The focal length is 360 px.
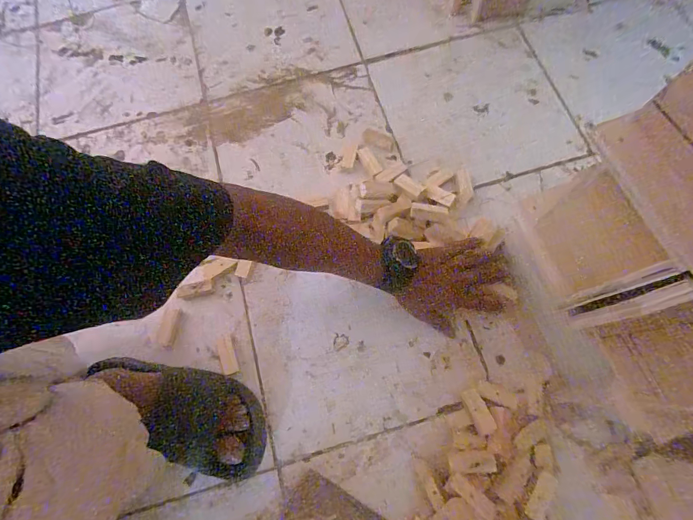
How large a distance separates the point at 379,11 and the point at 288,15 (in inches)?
6.92

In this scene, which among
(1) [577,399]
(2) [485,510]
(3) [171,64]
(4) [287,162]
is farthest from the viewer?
(3) [171,64]

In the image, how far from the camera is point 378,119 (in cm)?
61.8

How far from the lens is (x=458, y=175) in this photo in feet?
1.825

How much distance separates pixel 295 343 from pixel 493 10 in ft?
2.210

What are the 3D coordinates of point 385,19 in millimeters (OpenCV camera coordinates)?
(75, -463, 686)

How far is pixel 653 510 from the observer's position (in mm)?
411

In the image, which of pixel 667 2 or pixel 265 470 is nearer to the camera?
pixel 265 470

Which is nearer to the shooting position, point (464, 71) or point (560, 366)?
point (560, 366)

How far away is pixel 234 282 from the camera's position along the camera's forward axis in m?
0.530

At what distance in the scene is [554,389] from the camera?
0.460m

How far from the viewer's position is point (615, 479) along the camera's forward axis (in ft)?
1.408

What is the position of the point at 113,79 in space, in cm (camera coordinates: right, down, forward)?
(-43.0, -33.3, 65.8)

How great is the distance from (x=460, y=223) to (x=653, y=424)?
13.20 inches

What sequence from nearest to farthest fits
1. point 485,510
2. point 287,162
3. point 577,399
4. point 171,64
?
1. point 485,510
2. point 577,399
3. point 287,162
4. point 171,64

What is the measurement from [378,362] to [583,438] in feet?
0.888

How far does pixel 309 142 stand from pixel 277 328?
12.34 inches

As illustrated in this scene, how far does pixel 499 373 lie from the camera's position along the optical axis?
18.72 inches

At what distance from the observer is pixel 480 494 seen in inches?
16.23

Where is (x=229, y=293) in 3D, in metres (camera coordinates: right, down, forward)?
(-0.174, 0.050, 0.529)

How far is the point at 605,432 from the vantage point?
0.442 meters

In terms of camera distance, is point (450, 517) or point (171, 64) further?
point (171, 64)

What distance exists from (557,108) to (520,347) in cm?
41.7
